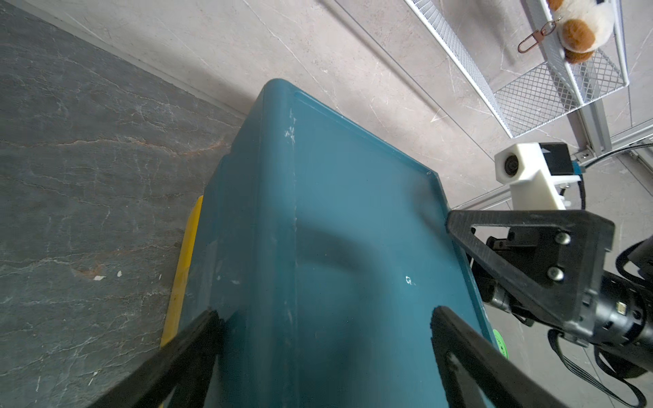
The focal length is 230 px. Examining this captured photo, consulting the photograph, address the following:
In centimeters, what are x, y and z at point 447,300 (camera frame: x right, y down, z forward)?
(8.1, 6.6, 15.2)

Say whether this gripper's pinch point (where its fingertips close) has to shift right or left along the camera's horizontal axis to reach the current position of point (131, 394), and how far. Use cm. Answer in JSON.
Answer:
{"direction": "left", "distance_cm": 4.9}

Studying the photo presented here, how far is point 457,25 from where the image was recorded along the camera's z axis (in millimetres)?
345

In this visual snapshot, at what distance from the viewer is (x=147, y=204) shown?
0.264 meters

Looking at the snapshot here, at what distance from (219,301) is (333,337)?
0.163 ft

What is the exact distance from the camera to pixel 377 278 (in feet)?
0.407

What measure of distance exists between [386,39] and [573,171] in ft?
0.948

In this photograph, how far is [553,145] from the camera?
0.647ft

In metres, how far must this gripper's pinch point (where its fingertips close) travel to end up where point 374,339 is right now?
0.029

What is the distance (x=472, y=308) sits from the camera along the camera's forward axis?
16.7 centimetres

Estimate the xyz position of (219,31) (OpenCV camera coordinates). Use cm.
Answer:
(-15.9, -22.9, 34.0)

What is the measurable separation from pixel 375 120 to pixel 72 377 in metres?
0.515

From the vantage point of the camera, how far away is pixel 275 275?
0.081 meters

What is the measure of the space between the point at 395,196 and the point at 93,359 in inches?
10.94

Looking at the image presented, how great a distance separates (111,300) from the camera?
212mm

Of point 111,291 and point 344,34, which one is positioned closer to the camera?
point 111,291

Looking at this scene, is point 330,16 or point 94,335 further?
point 330,16

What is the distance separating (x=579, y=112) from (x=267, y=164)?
2.326ft

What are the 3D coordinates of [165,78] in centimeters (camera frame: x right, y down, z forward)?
(-24.4, -16.7, 34.7)

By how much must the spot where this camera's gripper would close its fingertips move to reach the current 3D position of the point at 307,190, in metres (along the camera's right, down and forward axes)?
(-0.009, -0.053, 0.024)

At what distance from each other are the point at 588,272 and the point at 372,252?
0.124 meters

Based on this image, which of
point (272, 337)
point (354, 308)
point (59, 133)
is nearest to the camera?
point (272, 337)

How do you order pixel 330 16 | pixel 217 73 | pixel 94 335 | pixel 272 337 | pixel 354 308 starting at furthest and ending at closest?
1. pixel 217 73
2. pixel 330 16
3. pixel 94 335
4. pixel 354 308
5. pixel 272 337

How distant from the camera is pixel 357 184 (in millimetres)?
148

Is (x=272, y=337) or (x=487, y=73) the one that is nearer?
(x=272, y=337)

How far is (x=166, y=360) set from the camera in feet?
0.216

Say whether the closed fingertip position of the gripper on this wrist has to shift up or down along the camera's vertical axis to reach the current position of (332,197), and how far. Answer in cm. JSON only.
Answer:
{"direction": "up", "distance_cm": 5.0}
